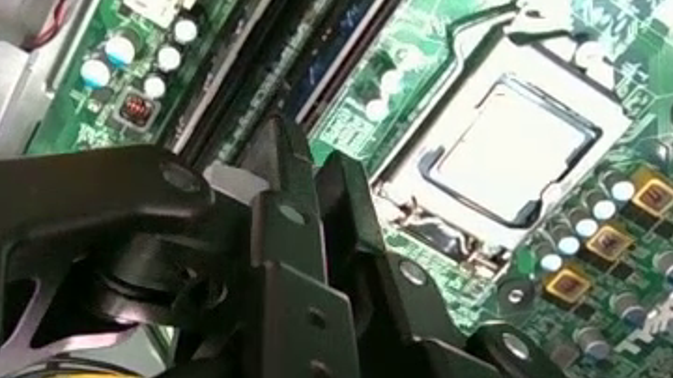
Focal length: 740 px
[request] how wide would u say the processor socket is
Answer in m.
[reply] roughly 0.056 metres
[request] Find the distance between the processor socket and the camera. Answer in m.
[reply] Its depth is about 0.205 metres.
